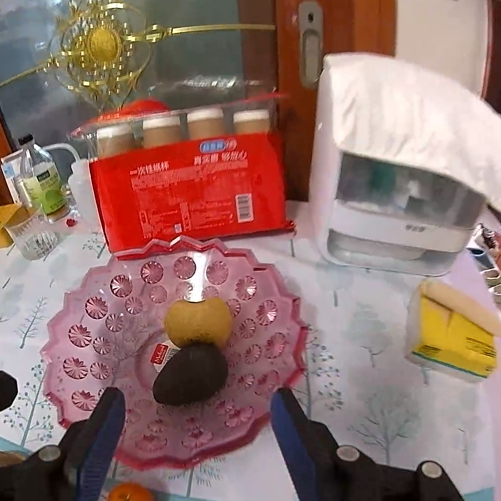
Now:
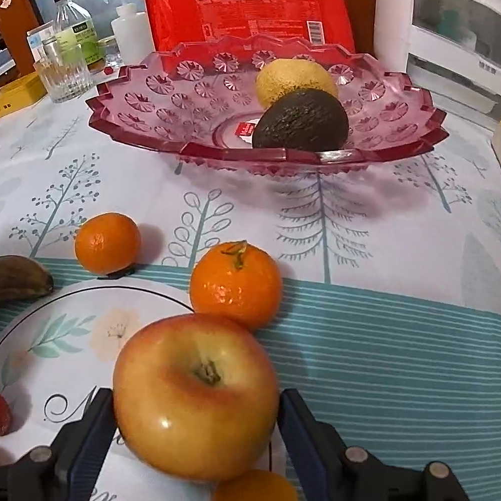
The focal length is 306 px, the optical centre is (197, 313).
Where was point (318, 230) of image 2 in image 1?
hidden
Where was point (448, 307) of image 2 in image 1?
out of view
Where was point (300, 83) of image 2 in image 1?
[193, 336]
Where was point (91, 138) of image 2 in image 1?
hidden
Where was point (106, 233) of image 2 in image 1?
hidden
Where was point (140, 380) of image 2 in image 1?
out of view
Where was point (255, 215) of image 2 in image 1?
hidden
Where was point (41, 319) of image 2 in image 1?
hidden
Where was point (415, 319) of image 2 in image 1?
out of view
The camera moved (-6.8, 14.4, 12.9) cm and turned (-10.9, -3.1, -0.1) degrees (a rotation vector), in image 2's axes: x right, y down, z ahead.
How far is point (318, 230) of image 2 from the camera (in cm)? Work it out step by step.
In image 1: hidden, so can't triangulate
Depth by eye ≈ 18.0 cm
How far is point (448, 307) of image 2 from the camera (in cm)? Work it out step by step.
In image 1: out of view, so can't triangulate
Depth by eye ≈ 14.2 cm
